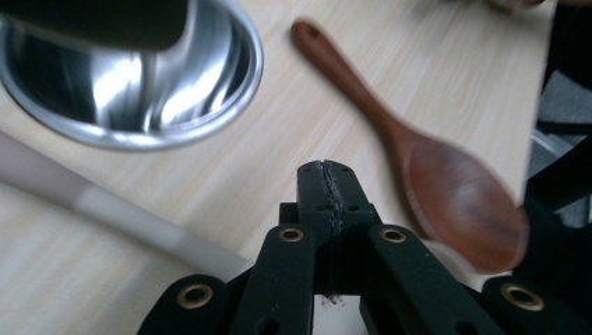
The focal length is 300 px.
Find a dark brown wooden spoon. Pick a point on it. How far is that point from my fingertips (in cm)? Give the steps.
Where the fingertips would meet: pixel (322, 187), depth ≈ 11.4 cm
Dark brown wooden spoon: pixel (467, 215), depth ≈ 18.7 cm
Forward = object depth − fingertip depth = 18.7 − 11.4 = 7.3 cm
Right of the fingertips ≈ 9.6 cm
Down from the fingertips ≈ 2.2 cm
Distance = √(forward² + right² + down²) = √(7.3² + 9.6² + 2.2²) = 12.3 cm
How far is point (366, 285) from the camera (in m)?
0.08
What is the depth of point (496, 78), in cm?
27.5
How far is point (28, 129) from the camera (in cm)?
15.2
